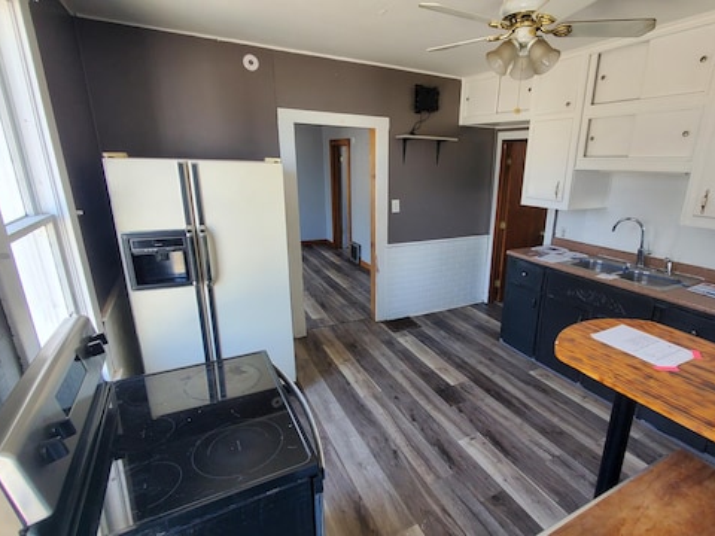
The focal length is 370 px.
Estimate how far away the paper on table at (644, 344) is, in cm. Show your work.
Opposite edges: (590, 335), (699, 354)
Real size ≈ 39.9 cm
Apparent size = sqrt((699 - 590)^2 + (354 - 335)^2) = 111 px
Depth = focal length * real size / apparent size = 370 * 39.9 / 111 = 133.0 cm
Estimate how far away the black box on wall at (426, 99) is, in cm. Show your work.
Opposite edges: (426, 84), (426, 113)
Real size ≈ 28.0 cm
Apparent size = 113 - 84 = 29 px
Depth = focal length * real size / apparent size = 370 * 28.0 / 29 = 357.2 cm
